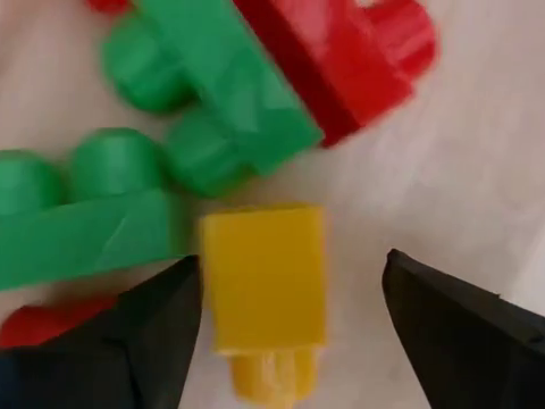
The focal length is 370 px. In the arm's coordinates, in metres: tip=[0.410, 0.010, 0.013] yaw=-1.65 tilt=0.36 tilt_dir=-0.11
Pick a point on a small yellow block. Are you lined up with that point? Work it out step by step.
Small yellow block: at (261, 278)
Going straight down, the gripper lands at: (293, 268)
Error right in the picture ≈ -0.010 m
Error up in the picture ≈ 0.000 m
Picture right, in the arm's axes = (cos(yaw), sin(yaw)) = (cos(-1.65), sin(-1.65)) = (-0.079, -0.997)
Picture up, in the arm's axes = (-sin(yaw), cos(yaw)) = (0.997, -0.079)
Move = error right × picture right + error up × picture up = -0.010 × (-0.079, -0.997) + 0.000 × (0.997, -0.079) = (0.001, 0.010) m
Target = tip + move = (0.410, 0.010) + (0.001, 0.010) = (0.411, 0.020) m
Length of the move = √(0.001² + 0.010²) = 0.010 m
Lined up (within 0.02 m)? 0.010 < 0.02, so yes
